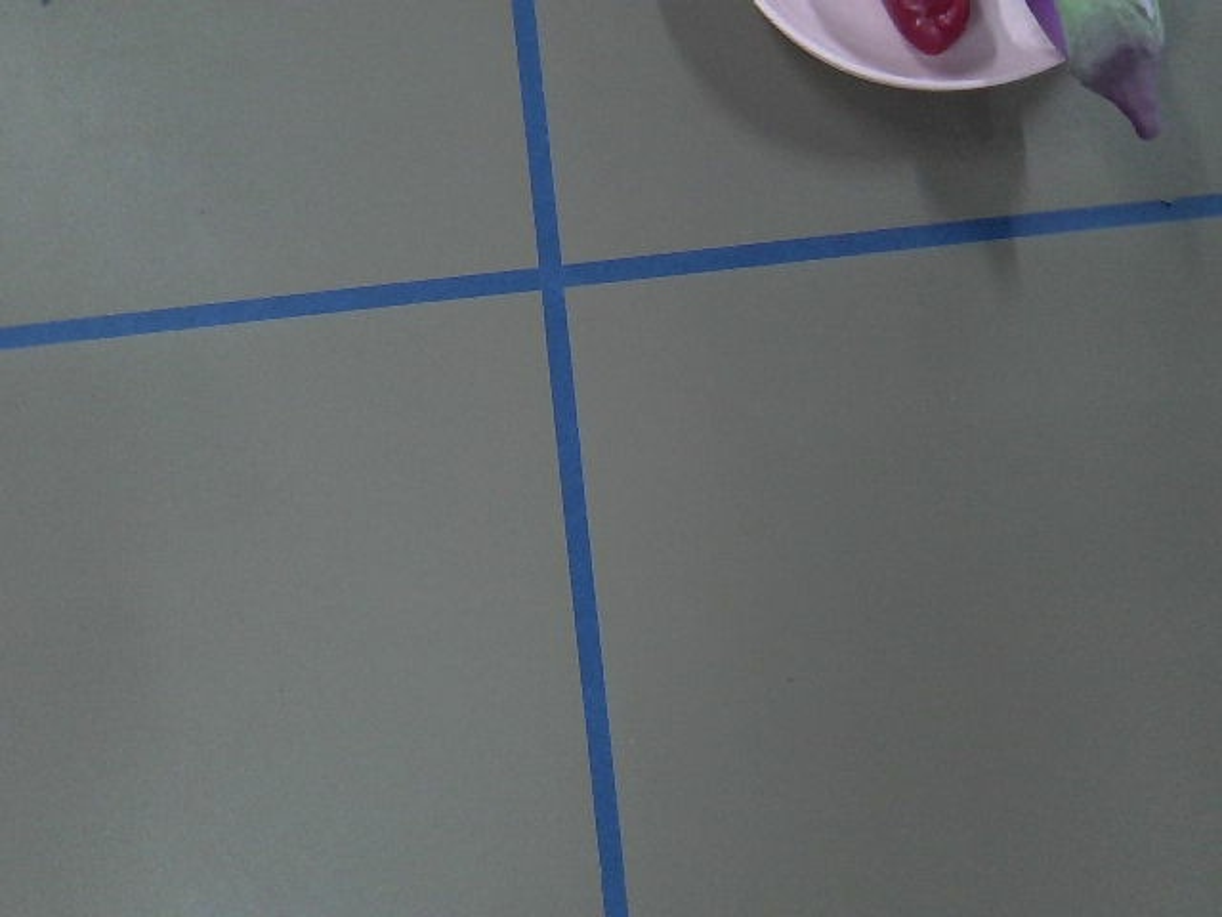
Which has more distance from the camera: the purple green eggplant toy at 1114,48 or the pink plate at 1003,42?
pink plate

